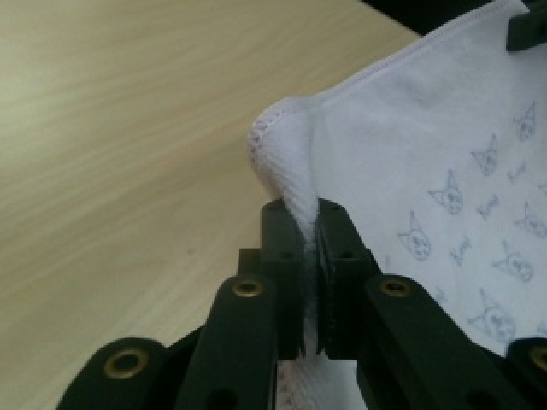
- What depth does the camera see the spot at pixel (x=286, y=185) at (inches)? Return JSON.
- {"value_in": 4}
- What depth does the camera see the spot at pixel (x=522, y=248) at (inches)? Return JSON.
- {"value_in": 9}
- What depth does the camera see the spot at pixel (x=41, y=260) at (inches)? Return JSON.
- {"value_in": 6}
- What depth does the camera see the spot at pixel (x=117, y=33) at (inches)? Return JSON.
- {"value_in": 11}
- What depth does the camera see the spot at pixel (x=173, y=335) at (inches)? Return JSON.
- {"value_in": 6}
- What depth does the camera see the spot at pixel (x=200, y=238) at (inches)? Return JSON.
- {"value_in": 7}
